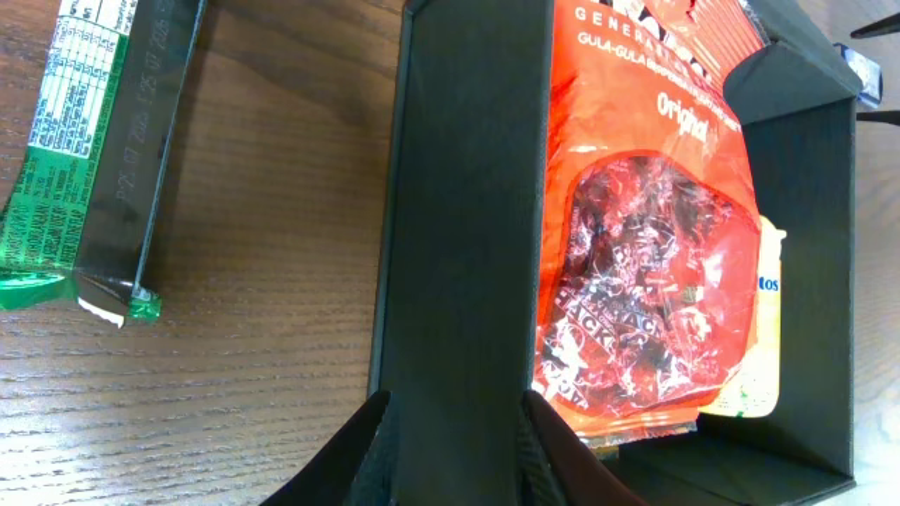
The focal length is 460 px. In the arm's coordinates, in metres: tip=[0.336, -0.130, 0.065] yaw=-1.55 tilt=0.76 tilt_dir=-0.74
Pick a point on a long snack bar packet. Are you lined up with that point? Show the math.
Long snack bar packet: at (79, 211)
Where the gripper would land if it went straight down: (330, 362)
Offset right in the picture ≈ -0.070 m
Offset up in the picture ≈ 0.044 m
Picture right, in the arm's axes = (cos(yaw), sin(yaw)) = (cos(-1.55), sin(-1.55)) = (0.021, -1.000)
Picture up, in the arm's axes = (-sin(yaw), cos(yaw)) = (1.000, 0.021)
Move = offset right × picture right + offset up × picture up = -0.070 × (0.021, -1.000) + 0.044 × (1.000, 0.021) = (0.043, 0.071) m
Goal = tip + move = (0.336, -0.130) + (0.043, 0.071) = (0.379, -0.059) m
Distance to move = √(0.043² + 0.071²) = 0.083 m
Lined up (within 0.02 m)? 0.083 ≥ 0.02, so no
